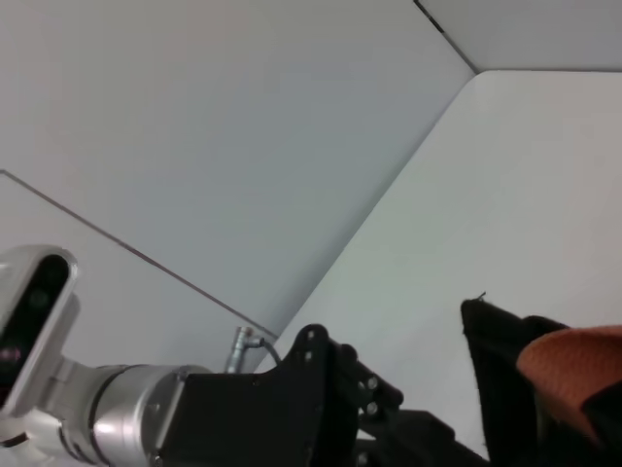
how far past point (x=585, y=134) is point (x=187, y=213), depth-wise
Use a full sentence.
Subtracting the depth of point (x=585, y=134) from that of point (x=187, y=213) gives 143 millimetres.
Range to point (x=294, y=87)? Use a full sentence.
From where the picture was taken, point (x=294, y=87) is about 693 millimetres away.
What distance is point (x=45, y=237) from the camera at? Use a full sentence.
The depth of point (x=45, y=237) is 640 millimetres.
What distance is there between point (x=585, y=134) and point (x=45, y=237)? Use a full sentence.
The vector from point (x=585, y=134) to point (x=45, y=237) has a length of 556 millimetres.
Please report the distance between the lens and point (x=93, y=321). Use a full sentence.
Point (x=93, y=321) appears at a camera distance of 686 millimetres.
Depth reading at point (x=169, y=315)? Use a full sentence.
The z-distance from the camera to point (x=169, y=315) is 718 millimetres.
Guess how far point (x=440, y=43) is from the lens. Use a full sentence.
The distance from the camera to point (x=440, y=43) is 742 millimetres.
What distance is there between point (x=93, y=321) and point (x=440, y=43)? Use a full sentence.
The distance of point (x=93, y=321) from point (x=440, y=43) is about 538 millimetres.
